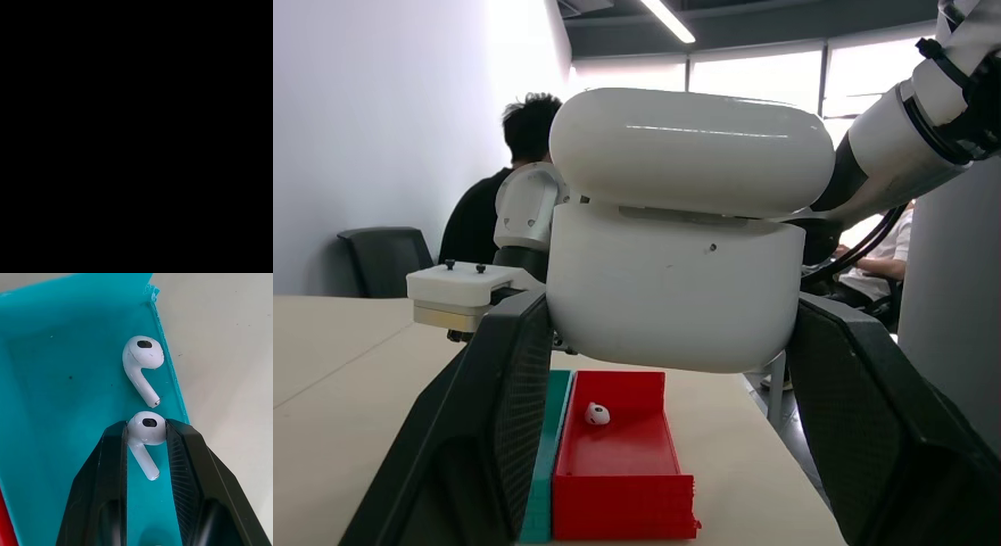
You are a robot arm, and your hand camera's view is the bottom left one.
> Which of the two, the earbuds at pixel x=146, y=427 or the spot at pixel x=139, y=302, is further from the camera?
The farther one is the spot at pixel x=139, y=302.
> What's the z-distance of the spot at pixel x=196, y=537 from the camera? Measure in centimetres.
It's 6.5 cm away.
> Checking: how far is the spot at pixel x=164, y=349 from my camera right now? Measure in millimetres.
Close to 129 mm.
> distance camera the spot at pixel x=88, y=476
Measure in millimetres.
Maybe 66 mm.
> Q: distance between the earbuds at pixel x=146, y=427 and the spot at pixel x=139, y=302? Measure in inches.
The distance is about 2.9 in.
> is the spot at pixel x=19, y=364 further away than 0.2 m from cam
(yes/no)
no
